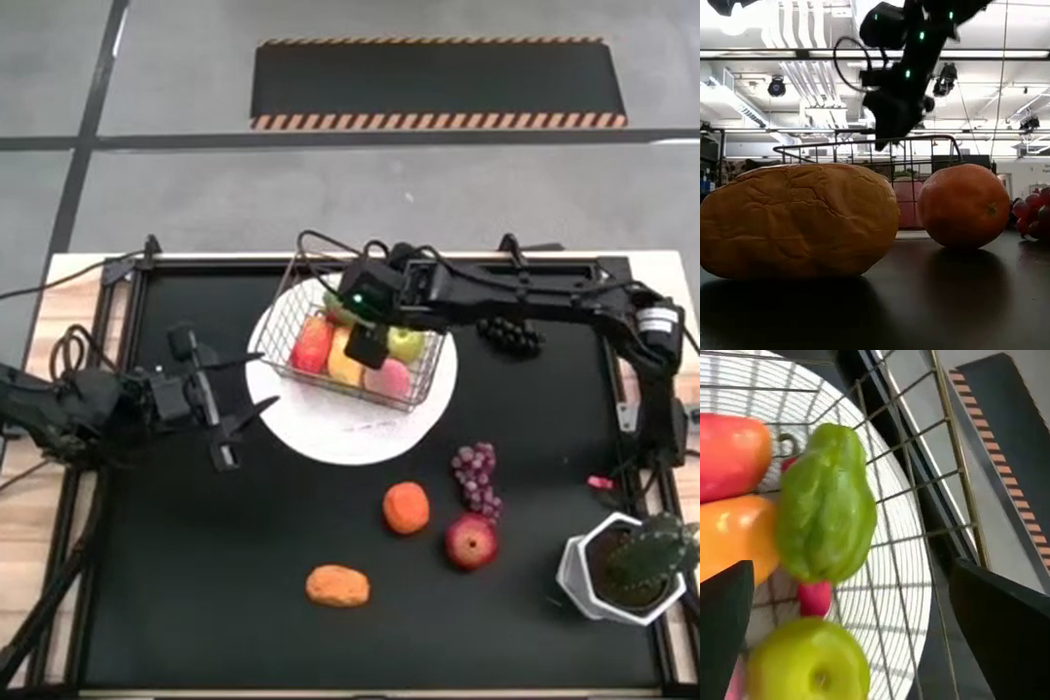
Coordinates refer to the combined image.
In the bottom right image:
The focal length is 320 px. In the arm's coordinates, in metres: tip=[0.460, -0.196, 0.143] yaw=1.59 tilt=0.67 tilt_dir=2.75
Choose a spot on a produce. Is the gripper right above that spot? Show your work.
Produce: pixel (825, 515)
Going straight down, the gripper lands at: (806, 587)
Gap right in the picture ≈ 0.004 m
Gap up in the picture ≈ 0.036 m
Picture right, in the arm's axes = (cos(yaw), sin(yaw)) = (cos(1.59), sin(1.59)) = (-0.019, 1.000)
Picture up, in the arm's axes = (-sin(yaw), cos(yaw)) = (-1.000, -0.019)
Move = gap right × picture right + gap up × picture up = 0.004 × (-0.019, 1.000) + 0.036 × (-1.000, -0.019) = (-0.036, 0.003) m
Target = tip + move = (0.460, -0.196) + (-0.036, 0.003) = (0.424, -0.193) m
Length of the move = √((-0.036)² + 0.003²) = 0.036 m
Lined up (within 0.02 m)? 0.036 ≥ 0.02, so no
